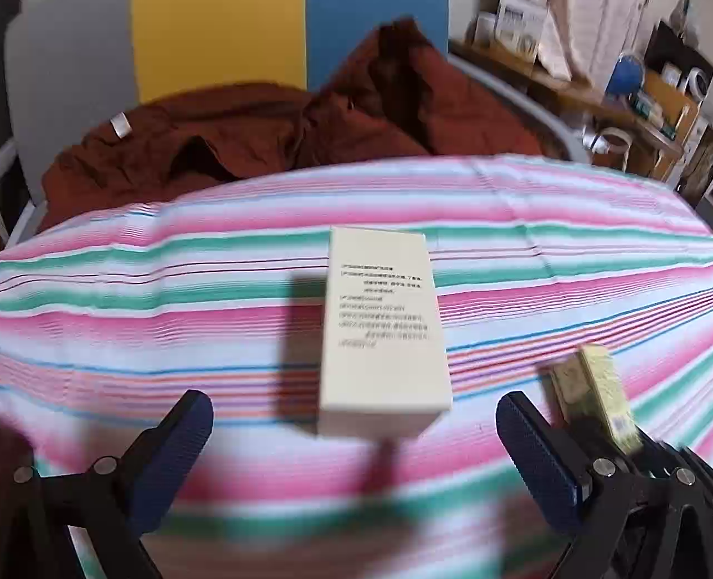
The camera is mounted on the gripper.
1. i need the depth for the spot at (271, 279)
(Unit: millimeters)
It's roughly 212 millimeters from the lens.
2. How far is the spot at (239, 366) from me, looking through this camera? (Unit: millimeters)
172 millimeters, roughly.
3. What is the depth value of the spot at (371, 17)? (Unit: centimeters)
Roughly 58.7 centimeters.
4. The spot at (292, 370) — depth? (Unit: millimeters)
Estimated at 174 millimeters.
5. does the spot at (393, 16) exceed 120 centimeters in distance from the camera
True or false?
false
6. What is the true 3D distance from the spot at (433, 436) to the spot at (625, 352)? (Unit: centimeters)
approx 17.6 centimeters
